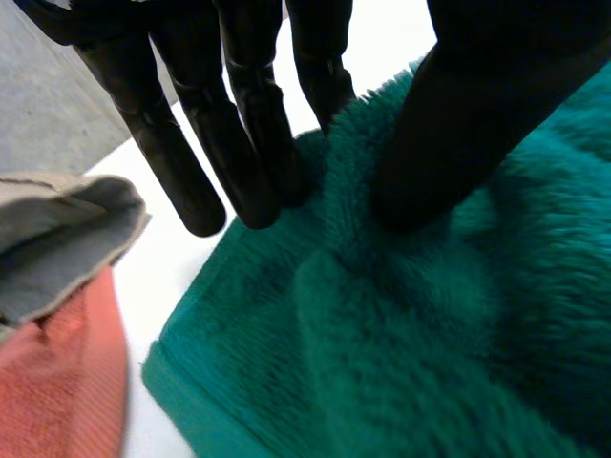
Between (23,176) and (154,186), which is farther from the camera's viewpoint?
(154,186)

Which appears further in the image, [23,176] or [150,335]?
[23,176]

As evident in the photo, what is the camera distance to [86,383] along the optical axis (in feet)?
0.46

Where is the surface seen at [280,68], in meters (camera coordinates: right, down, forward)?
(-0.028, -0.177, 0.402)

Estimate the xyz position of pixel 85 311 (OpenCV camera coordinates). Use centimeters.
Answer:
(-11.3, 4.1, 19.1)

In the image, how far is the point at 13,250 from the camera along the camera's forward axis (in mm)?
207

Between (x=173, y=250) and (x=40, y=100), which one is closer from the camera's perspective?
(x=173, y=250)

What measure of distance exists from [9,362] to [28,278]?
63 mm

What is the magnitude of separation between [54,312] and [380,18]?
377 mm

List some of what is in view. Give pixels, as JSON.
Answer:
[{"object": "towel", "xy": [430, 316]}]

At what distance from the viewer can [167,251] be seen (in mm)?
215

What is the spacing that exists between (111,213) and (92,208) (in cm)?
1.3

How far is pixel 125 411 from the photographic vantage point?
13.4 cm

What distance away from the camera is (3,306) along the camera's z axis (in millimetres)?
180

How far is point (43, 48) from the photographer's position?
429mm

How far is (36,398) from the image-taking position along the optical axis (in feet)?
0.43

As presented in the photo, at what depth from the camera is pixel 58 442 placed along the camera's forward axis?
0.12 m
